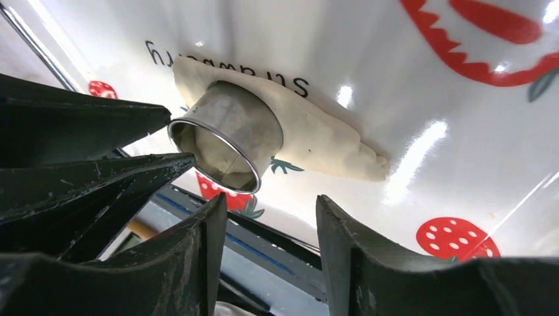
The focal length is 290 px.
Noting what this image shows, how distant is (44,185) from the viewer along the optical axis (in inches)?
3.77

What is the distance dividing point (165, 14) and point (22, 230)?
0.371 feet

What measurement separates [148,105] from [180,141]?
0.026 m

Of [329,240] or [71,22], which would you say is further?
[71,22]

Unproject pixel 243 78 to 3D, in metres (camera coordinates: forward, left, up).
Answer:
(0.144, 0.018, 0.041)

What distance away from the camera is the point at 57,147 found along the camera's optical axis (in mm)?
134

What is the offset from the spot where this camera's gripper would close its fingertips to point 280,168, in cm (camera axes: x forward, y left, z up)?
(5.4, -0.4, 1.5)

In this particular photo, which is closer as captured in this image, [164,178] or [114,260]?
[114,260]

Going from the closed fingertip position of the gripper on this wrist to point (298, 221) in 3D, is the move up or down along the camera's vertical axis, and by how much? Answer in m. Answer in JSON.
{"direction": "down", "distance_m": 0.034}

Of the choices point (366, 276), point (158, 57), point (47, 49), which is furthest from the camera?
point (47, 49)

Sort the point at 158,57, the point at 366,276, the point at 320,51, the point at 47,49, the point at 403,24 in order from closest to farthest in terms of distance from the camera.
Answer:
the point at 366,276
the point at 403,24
the point at 320,51
the point at 158,57
the point at 47,49

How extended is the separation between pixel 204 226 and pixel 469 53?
0.341 ft

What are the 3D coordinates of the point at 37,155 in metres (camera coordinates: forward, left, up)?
(0.131, 0.113, 0.002)

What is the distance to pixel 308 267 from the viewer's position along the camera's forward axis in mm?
347

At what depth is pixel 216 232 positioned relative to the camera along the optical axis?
0.112 m

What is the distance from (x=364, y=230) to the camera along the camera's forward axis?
9.5 cm

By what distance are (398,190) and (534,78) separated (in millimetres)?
83

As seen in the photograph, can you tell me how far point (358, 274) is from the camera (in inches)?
2.75

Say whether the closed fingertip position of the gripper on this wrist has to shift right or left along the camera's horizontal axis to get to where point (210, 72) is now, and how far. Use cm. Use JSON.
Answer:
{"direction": "left", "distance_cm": 3.3}

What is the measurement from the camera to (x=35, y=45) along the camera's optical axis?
255mm

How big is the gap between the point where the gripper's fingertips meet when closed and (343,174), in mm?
46

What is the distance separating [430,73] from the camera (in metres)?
0.101

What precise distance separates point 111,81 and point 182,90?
9.2cm

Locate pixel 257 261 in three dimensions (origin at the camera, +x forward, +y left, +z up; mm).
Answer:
(431, 34, -153)

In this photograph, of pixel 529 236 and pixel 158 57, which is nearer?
pixel 529 236

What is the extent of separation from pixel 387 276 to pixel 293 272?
1.189 feet

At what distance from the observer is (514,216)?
13.1cm
